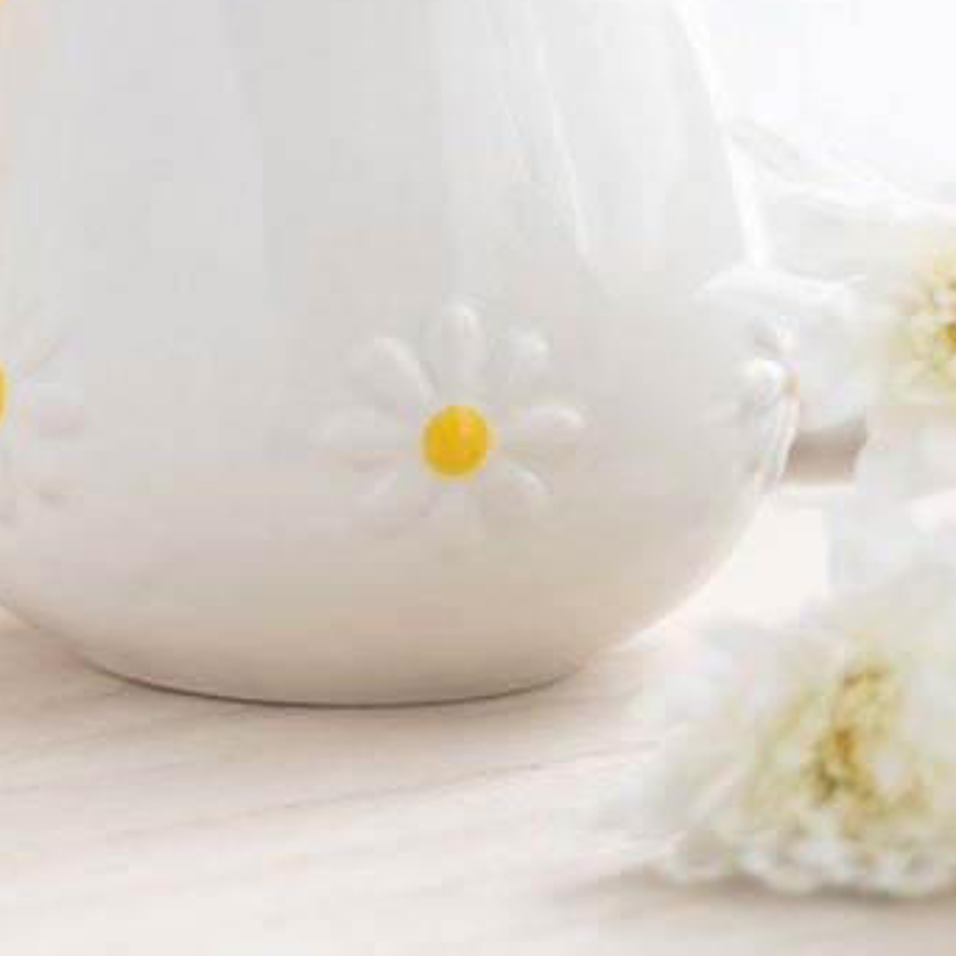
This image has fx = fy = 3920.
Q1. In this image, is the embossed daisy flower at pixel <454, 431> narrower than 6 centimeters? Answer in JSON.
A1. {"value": true}

